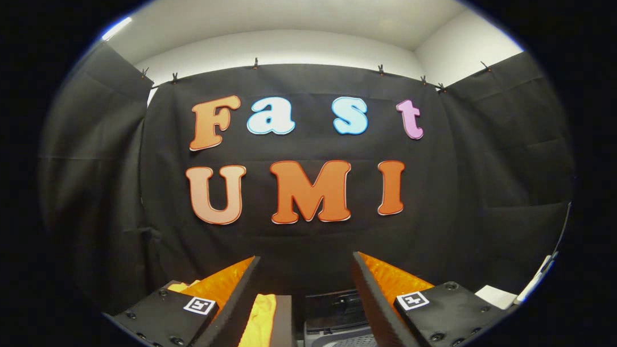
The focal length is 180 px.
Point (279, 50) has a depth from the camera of 1127mm.
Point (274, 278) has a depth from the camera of 791mm.
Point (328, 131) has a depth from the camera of 920mm.
